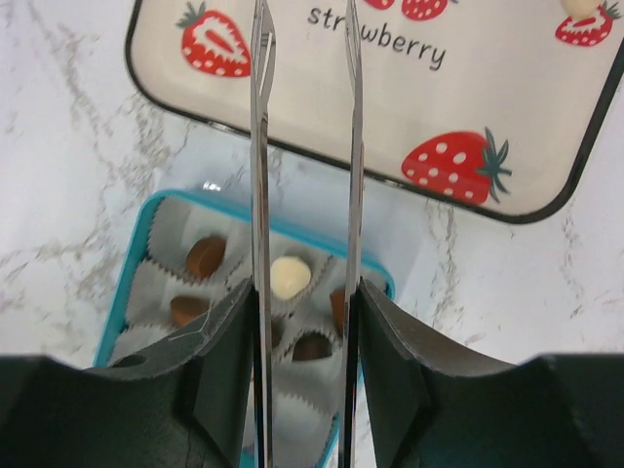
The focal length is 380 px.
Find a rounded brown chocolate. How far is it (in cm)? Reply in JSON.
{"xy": [313, 346], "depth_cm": 30.1}
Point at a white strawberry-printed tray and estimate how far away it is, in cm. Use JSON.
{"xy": [488, 93], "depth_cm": 29.2}
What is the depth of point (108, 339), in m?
0.282
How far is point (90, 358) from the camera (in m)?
0.330
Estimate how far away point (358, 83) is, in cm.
29.3
